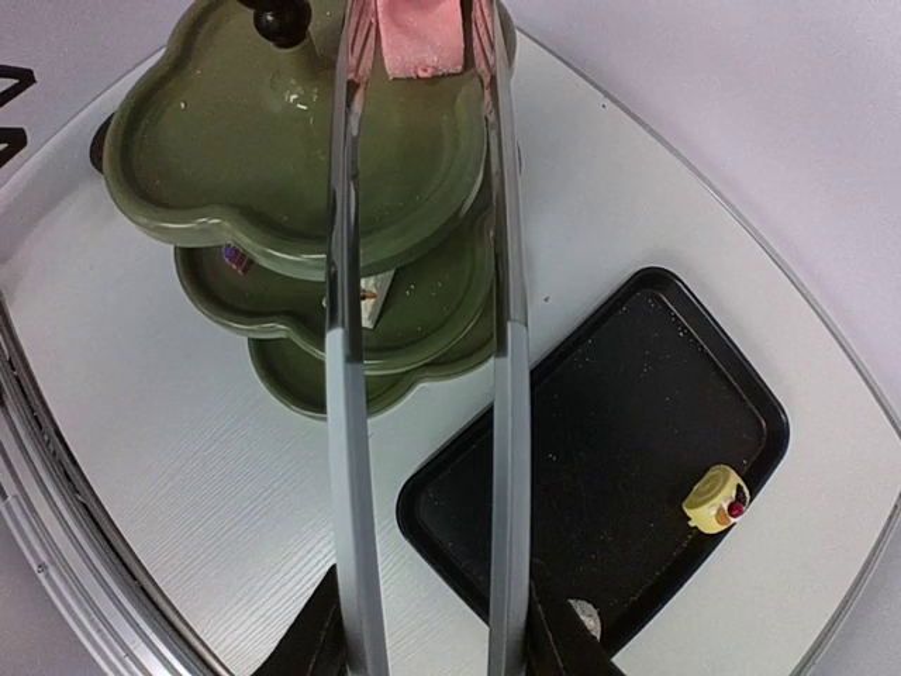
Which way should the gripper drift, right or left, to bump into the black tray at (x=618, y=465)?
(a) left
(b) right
b
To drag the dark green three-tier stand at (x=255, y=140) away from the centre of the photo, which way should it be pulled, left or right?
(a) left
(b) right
a
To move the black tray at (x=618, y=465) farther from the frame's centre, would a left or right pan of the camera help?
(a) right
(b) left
b
